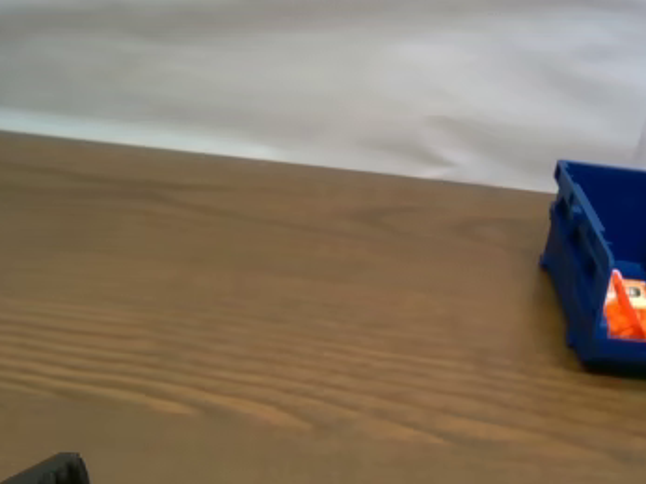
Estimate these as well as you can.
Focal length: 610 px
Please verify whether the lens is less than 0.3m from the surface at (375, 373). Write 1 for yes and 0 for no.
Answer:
0
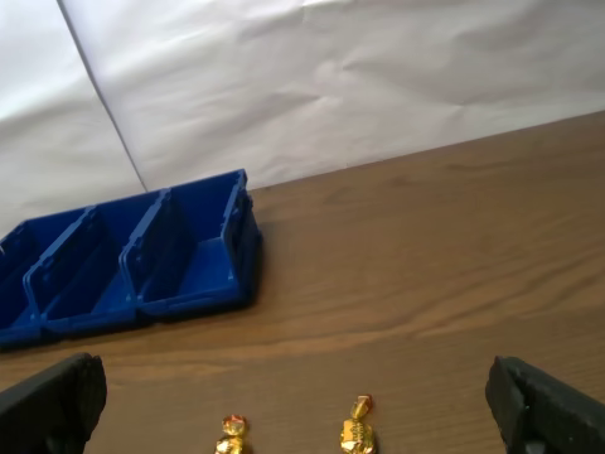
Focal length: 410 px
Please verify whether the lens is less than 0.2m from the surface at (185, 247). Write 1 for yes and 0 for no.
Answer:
0
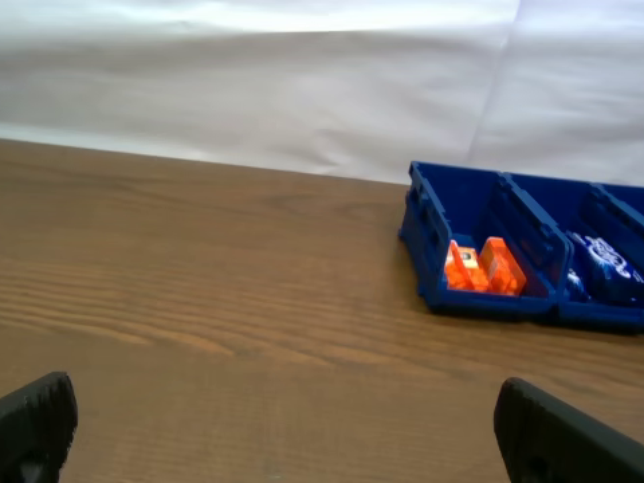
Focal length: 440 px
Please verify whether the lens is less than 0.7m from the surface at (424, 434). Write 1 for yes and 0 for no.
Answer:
1
